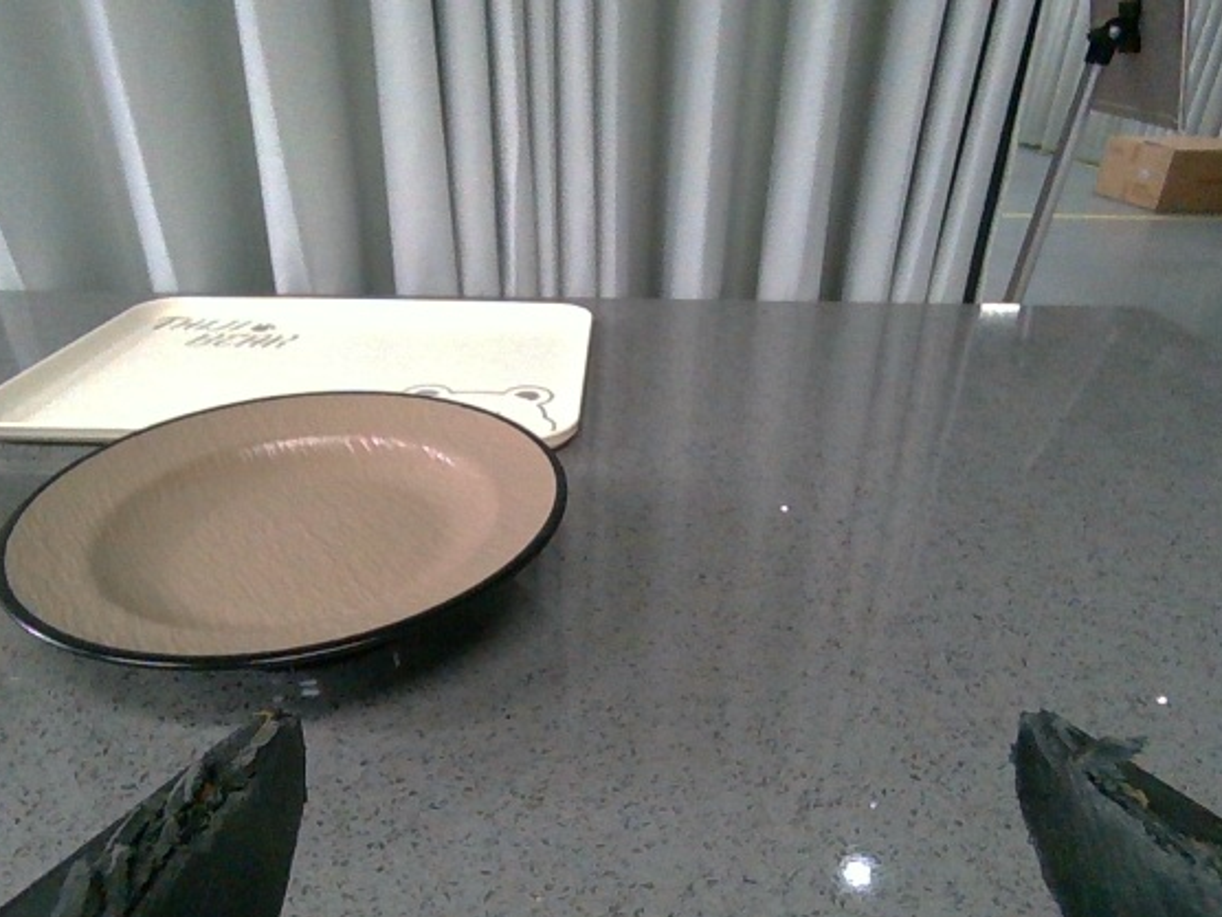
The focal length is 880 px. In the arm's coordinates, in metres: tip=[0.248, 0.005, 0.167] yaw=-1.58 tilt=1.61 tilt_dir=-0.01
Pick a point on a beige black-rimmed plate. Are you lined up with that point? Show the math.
Beige black-rimmed plate: at (289, 528)
Where the gripper would land if it went straight down: below the image
Gap right in the image: about -0.138 m
Gap up in the image: about 0.269 m
Image right, in the arm's axes = (cos(yaw), sin(yaw)) = (cos(-1.58), sin(-1.58)) = (-0.009, -1.000)
Image up, in the arm's axes = (-sin(yaw), cos(yaw)) = (1.000, -0.009)
Move = gap right * image right + gap up * image up = -0.138 * (-0.009, -1.000) + 0.269 * (1.000, -0.009) = (0.270, 0.136) m
New position = tip + move = (0.248, 0.005) + (0.270, 0.136) = (0.518, 0.141) m
Distance to move = sqrt(0.270^2 + 0.136^2) = 0.302 m
Lined up (within 0.02 m)? 0.302 >= 0.02, so no
